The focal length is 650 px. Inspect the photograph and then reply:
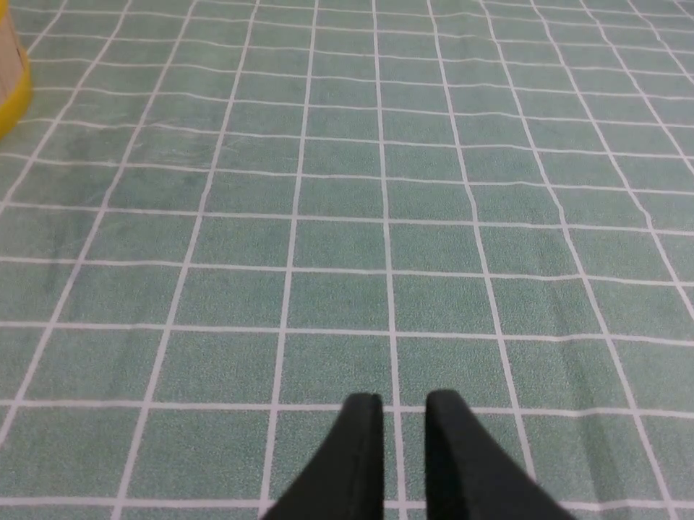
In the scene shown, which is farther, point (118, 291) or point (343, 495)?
point (118, 291)

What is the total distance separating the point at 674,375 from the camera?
0.276 metres

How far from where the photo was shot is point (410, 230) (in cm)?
34.4

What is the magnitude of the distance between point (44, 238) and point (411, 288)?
0.588 feet

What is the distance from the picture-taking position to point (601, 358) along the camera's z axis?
0.926 feet

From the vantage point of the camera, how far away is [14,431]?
246mm

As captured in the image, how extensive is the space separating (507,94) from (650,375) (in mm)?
251

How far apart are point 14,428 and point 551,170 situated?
30.9 centimetres

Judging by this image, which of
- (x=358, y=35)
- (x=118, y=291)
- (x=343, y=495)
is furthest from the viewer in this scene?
(x=358, y=35)

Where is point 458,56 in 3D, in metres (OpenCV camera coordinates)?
(0.086, -0.156, 0.504)

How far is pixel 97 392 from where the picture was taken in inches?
10.24

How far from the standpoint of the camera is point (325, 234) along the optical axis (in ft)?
1.111

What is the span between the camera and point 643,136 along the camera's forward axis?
427 mm

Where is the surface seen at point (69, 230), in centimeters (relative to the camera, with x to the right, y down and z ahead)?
(-13.7, -1.4, 33.2)

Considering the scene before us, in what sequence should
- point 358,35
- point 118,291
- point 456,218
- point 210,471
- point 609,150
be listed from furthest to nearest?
point 358,35
point 609,150
point 456,218
point 118,291
point 210,471

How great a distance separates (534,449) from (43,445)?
0.593 ft

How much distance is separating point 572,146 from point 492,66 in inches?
4.45

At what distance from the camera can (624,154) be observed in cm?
41.0

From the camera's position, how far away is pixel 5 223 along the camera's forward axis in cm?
33.3

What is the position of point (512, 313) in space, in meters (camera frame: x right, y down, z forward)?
(0.077, 0.025, 0.301)

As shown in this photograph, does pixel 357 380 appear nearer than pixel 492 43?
Yes

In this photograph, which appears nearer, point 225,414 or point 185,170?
point 225,414

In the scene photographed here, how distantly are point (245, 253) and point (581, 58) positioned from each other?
1.112ft
